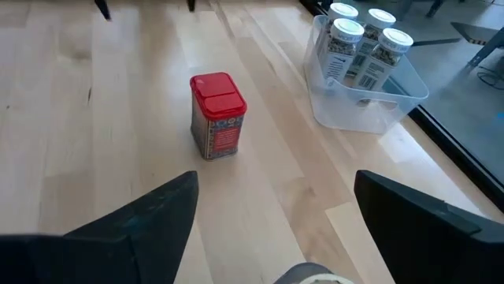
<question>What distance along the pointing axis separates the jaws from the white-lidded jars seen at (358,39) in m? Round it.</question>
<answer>0.29 m</answer>
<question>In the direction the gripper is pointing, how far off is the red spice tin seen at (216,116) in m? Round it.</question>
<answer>0.15 m</answer>
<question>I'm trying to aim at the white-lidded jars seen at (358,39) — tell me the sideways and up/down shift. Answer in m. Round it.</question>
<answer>0.14 m right / 0.07 m up</answer>
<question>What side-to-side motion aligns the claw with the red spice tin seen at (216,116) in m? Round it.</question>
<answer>0.05 m left</answer>
